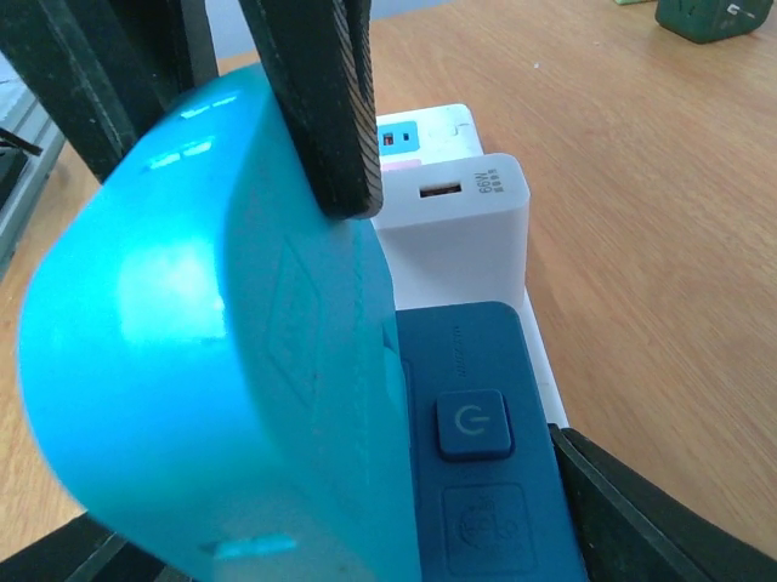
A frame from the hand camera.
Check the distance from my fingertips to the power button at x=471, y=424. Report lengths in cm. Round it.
About 2 centimeters.
